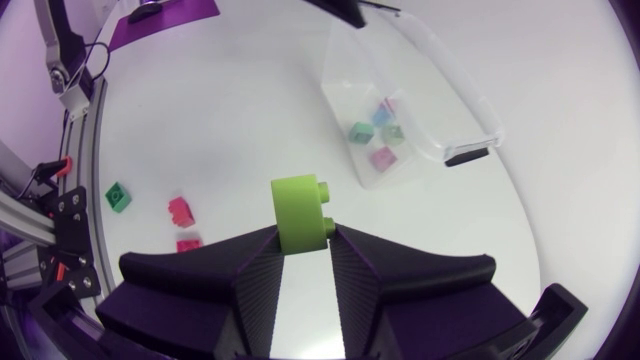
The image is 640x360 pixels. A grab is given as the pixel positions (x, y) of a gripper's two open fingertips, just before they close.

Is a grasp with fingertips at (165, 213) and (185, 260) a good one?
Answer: No

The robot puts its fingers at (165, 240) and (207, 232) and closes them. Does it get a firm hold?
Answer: No

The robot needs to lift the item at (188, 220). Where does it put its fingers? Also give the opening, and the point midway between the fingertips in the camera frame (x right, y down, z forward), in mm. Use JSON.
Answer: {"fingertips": [[168, 220], [197, 207]], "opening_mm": 47, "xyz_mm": [-170, 60, 265]}

